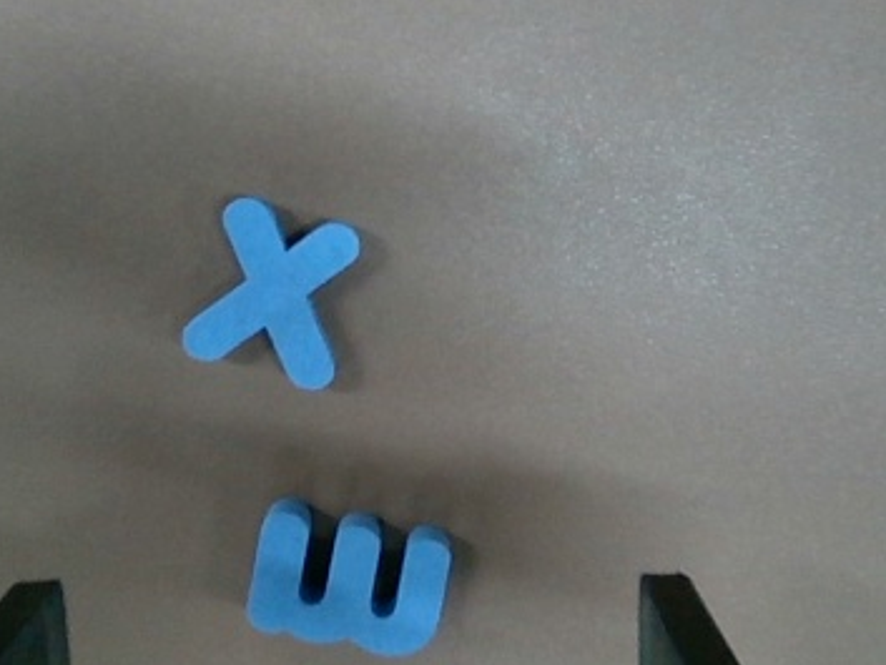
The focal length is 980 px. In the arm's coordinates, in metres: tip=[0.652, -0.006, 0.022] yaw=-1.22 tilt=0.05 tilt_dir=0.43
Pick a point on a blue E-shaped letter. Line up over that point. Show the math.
Blue E-shaped letter: at (355, 578)
Where the gripper would land: (362, 544)
Gap right in the picture ≈ -0.001 m
Gap up in the picture ≈ -0.007 m
Picture right, in the arm's axes = (cos(yaw), sin(yaw)) = (cos(-1.22), sin(-1.22)) = (0.344, -0.939)
Picture up, in the arm's axes = (-sin(yaw), cos(yaw)) = (0.939, 0.344)
Move = gap right · picture right + gap up · picture up = -0.001 · (0.344, -0.939) + (-0.007) · (0.939, 0.344) = (-0.007, -0.001) m
Target = tip + move = (0.652, -0.006) + (-0.007, -0.001) = (0.645, -0.007) m
Distance to move = √((-0.007)² + (-0.001)²) = 0.007 m
Lined up already (within 0.02 m)? 0.007 < 0.02, so yes
